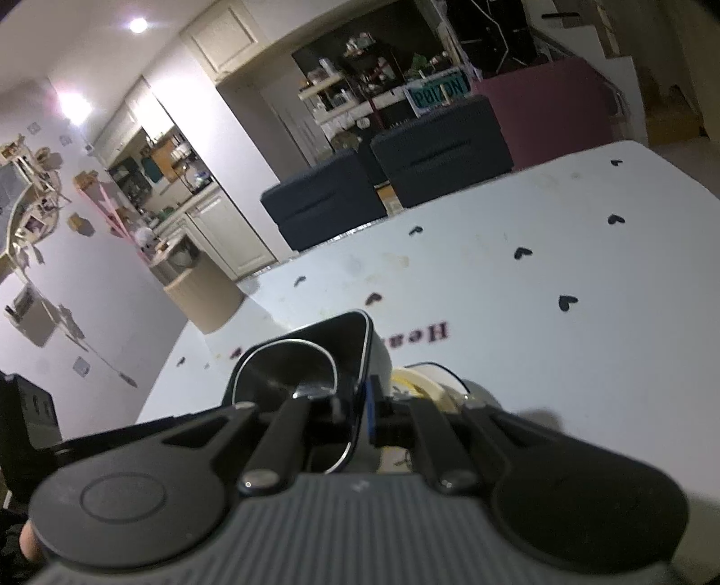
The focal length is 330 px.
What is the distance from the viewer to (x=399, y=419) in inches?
3.44

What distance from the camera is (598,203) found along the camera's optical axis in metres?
0.398

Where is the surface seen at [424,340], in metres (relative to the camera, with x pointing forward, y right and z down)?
(0.399, 0.075, 0.039)

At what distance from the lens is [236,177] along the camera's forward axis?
2118 millimetres

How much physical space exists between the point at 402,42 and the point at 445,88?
522mm

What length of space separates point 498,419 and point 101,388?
1.208m

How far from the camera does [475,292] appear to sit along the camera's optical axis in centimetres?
41.2

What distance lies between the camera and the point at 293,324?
0.566 metres

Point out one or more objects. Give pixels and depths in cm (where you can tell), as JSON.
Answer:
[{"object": "steel bowl", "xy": [288, 369], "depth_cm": 20.1}, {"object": "cream bowl", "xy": [427, 380]}]

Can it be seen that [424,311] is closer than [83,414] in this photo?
Yes

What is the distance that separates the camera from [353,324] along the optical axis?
7.38 inches

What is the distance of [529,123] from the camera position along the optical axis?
4.577ft

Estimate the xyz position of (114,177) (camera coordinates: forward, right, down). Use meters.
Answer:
(2.412, -2.387, -1.262)

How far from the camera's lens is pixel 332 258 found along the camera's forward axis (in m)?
0.668

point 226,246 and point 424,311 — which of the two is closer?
point 424,311

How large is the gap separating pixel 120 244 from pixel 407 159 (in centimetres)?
108.0

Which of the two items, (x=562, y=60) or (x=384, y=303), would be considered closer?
(x=384, y=303)

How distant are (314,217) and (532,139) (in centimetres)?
126.4
